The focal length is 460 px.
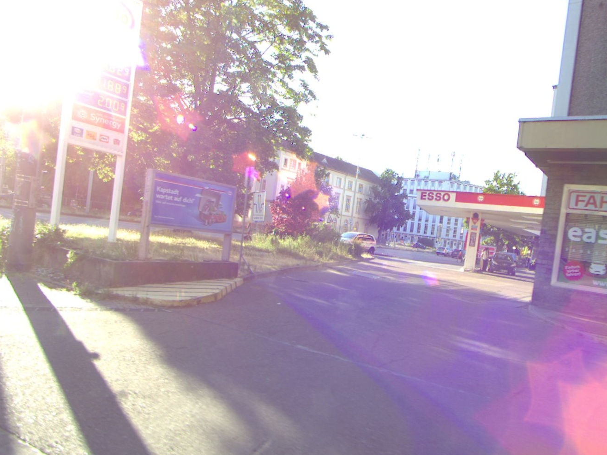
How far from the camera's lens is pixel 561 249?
1036 centimetres

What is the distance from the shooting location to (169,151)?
1964cm

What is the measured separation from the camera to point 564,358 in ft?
18.6

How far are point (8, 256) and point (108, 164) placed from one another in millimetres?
13347

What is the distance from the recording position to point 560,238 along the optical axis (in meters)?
10.4

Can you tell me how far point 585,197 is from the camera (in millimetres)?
10172

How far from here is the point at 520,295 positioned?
1478 cm

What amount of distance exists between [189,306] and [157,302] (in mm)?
422

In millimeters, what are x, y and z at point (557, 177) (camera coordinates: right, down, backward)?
(6202, -1175, -10583)

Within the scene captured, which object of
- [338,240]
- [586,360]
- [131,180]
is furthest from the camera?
[338,240]

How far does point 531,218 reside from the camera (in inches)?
1037

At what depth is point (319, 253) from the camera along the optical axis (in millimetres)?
20046

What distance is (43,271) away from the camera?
8.27m

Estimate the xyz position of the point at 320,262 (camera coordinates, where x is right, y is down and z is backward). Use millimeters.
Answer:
(656, 1231, -16665)

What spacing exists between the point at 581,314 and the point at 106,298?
32.4 feet

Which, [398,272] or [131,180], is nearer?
[398,272]

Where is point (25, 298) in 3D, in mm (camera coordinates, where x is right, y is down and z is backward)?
(-3688, 927, -6521)

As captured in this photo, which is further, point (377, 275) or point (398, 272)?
point (398, 272)

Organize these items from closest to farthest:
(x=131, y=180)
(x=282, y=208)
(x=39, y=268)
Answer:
1. (x=39, y=268)
2. (x=131, y=180)
3. (x=282, y=208)

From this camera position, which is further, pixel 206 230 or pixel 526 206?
pixel 526 206

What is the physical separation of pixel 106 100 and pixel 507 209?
1955 cm

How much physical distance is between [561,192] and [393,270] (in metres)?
9.99

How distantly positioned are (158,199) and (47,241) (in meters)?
2.41
